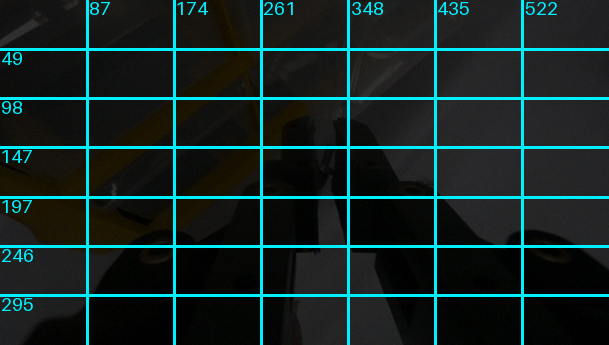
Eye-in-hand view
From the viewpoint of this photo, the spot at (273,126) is 11 inches away.
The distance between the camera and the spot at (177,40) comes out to 6 inches.
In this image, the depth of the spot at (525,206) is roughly 11 inches.
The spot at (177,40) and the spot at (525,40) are 14 inches apart.
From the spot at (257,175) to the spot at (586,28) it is 15 inches.
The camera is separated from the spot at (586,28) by 13 inches.
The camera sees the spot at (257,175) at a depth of 11 inches.
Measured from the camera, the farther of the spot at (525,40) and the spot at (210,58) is the spot at (525,40).
